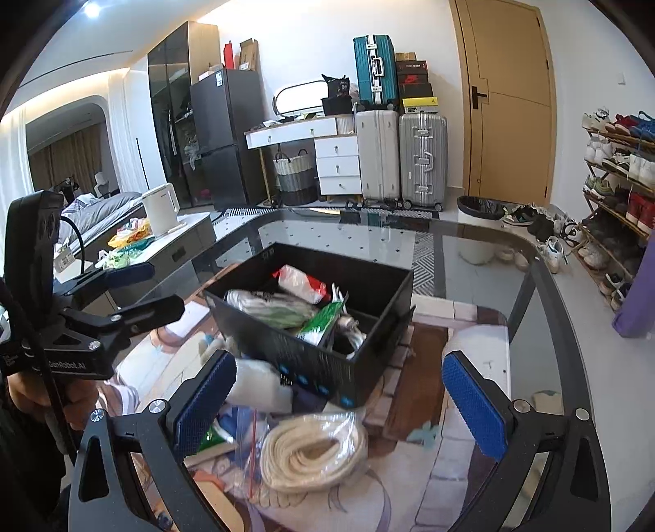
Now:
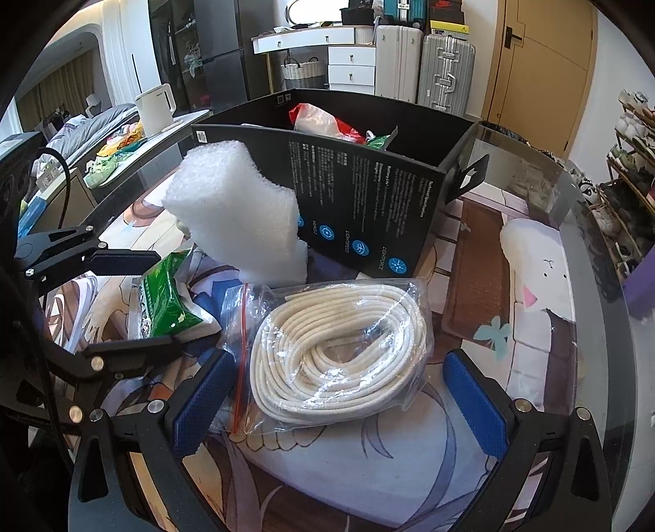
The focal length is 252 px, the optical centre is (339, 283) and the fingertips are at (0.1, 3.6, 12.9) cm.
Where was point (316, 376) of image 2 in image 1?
[298, 466]
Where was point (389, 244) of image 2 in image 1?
[339, 389]
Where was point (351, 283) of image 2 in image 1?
[318, 414]
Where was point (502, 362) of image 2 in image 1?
[429, 453]
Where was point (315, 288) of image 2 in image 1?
[296, 418]
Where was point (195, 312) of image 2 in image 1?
[220, 433]
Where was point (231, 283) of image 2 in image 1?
[245, 407]
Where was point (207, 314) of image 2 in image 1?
[228, 435]
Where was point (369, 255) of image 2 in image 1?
[330, 394]
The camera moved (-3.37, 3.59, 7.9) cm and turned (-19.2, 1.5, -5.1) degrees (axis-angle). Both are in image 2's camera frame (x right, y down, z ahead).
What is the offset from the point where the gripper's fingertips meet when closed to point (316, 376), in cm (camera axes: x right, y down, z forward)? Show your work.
In image 1: (298, 466)
Lens distortion: too large to triangulate
Depth by eye ~ 9.5 cm
Right of the camera ~ -0.9 cm
Down from the camera ~ 3.7 cm
Offset = (right, down, depth) - fingertips = (-0.9, 3.7, 9.5) - (0.1, 3.6, 12.9) = (-1.0, 0.1, -3.4) cm
Between the fingers? maybe
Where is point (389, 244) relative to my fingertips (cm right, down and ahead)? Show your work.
In image 1: (339, 389)
Lens distortion: small
With the camera's turn undone = (339, 389) rotated by (19.2, -1.5, 5.1) degrees = (327, 298)
Shift in x = 327 - 389 = -62 px
Pixels from centre = 327 - 339 = -12 px
Depth = (focal length * move right - pixels from centre * move ahead) / shift = (252 * (-3.37) - (-12) * 7.9) / (-62) = (-849.24 - (-94.8)) / (-62) = -754.44 / (-62) = 12.2 cm
Right of the camera = (x - centre x) * depth / focal length = (389 - 339) * 12.2 / 252 = 2.4 cm
Down from the camera = (y - centre y) * depth / focal length = (244 - 283) * 12.2 / 252 = -1.9 cm
Offset = (right, down, depth) - fingertips = (2.4, -1.9, 12.2) - (0.1, 3.6, 12.9) = (2.3, -5.5, -0.7) cm
Between the fingers? no
